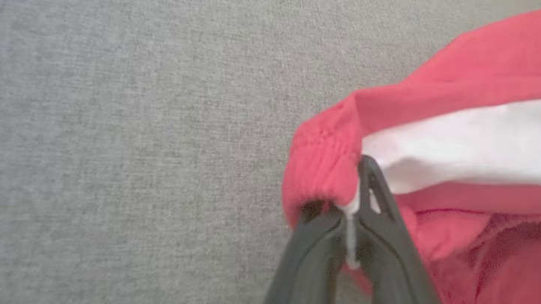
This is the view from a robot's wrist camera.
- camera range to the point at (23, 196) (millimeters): 128
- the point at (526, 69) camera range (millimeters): 155
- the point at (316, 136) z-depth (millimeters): 98
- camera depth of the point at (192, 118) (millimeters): 155
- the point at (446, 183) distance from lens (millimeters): 111
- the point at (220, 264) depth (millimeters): 130
